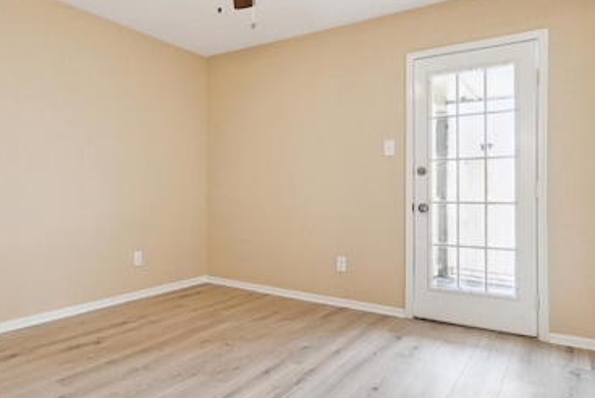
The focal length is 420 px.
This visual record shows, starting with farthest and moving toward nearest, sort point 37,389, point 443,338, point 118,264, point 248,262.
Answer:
1. point 248,262
2. point 118,264
3. point 443,338
4. point 37,389

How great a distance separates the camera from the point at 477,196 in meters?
3.16

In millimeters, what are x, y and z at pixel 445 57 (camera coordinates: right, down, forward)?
(1105, -1077, 3246)

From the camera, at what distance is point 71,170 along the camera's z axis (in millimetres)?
3212

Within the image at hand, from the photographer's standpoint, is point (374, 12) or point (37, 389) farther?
point (374, 12)

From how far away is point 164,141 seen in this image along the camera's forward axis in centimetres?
402

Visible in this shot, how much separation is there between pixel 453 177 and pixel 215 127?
8.09 ft

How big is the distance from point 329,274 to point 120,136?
2238 millimetres

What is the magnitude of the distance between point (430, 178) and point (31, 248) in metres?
3.08

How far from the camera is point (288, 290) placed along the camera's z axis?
3.99m

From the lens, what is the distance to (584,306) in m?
2.83

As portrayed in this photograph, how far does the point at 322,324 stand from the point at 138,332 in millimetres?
1353

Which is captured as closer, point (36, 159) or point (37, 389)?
point (37, 389)

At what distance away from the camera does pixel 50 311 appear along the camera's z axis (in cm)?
306

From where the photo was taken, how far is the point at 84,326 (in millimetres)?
2967

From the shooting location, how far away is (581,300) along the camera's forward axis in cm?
284

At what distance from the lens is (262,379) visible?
88.0 inches

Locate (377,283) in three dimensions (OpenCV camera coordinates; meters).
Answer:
(0.65, 0.71, 3.54)

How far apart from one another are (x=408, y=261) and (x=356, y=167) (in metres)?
0.89

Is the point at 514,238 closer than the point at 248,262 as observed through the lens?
Yes

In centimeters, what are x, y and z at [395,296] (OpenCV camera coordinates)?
(78, 79, 347)

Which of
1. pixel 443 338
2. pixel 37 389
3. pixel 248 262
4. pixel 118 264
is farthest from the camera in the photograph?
pixel 248 262

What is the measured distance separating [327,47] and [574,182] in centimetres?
217
